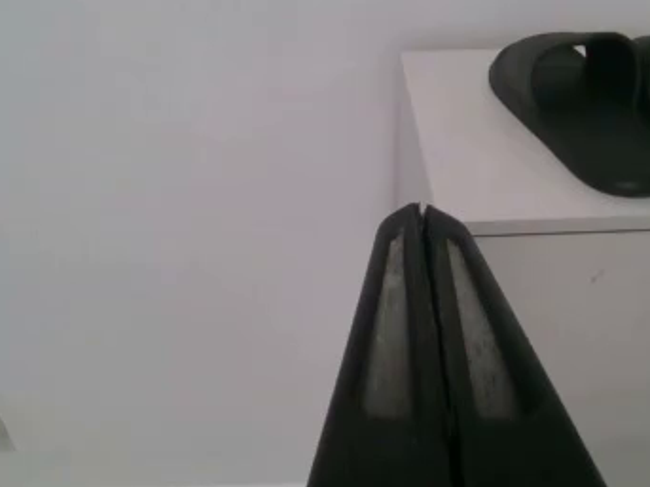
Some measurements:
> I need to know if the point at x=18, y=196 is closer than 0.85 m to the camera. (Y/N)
Y.
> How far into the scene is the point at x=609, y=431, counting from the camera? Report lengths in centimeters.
34.9 cm.
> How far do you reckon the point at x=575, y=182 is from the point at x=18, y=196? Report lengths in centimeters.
44.1 cm.
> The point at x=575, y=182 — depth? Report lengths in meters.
0.280 m.
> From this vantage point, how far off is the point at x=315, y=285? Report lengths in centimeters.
57.7 cm.
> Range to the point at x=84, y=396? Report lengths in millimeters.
664 mm.
